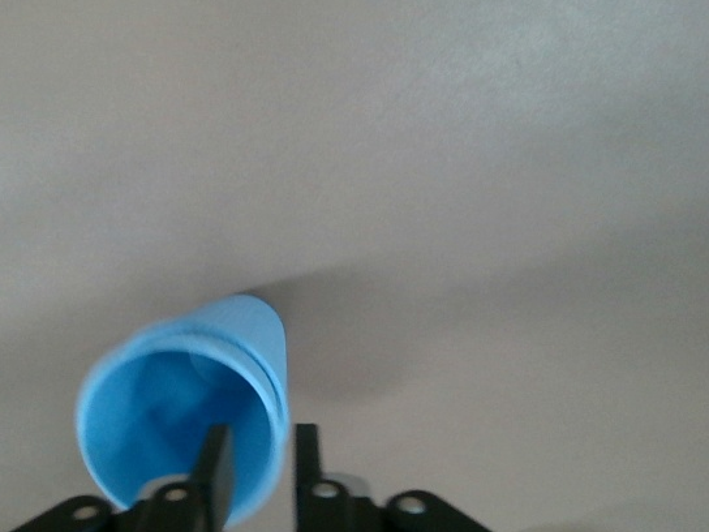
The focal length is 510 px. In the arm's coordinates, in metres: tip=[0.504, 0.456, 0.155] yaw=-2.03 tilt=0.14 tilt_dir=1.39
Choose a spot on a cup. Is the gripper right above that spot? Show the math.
Cup: at (201, 369)
Going straight down, the gripper lands at: (269, 431)
Offset right in the picture: about -0.057 m
Offset up in the picture: about -0.016 m, ignoring height (the point only appears above the landing spot because of the viewpoint)
Picture right, in the arm's axes = (cos(yaw), sin(yaw)) = (cos(-2.03), sin(-2.03)) = (-0.443, -0.896)
Picture up, in the arm's axes = (-sin(yaw), cos(yaw)) = (0.896, -0.443)
Move = offset right * picture right + offset up * picture up = -0.057 * (-0.443, -0.896) + (-0.016) * (0.896, -0.443) = (0.011, 0.058) m
Goal = tip + move = (0.504, 0.456) + (0.011, 0.058) = (0.515, 0.514) m
Length of the move = sqrt(0.011^2 + 0.058^2) = 0.059 m
Lined up (within 0.02 m)? 0.059 >= 0.02, so no
